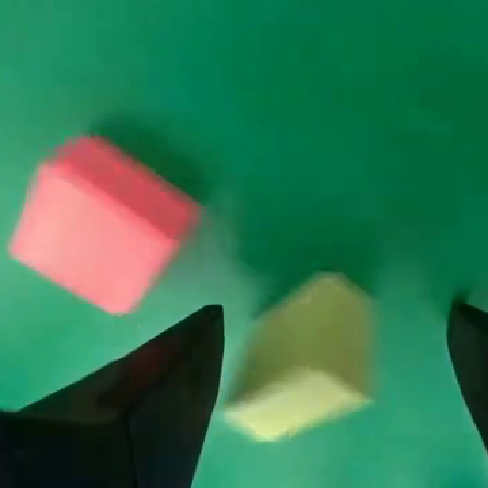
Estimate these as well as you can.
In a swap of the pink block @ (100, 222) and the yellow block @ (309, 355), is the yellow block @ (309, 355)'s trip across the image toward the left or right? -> left
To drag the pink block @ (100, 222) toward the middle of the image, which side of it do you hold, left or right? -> right
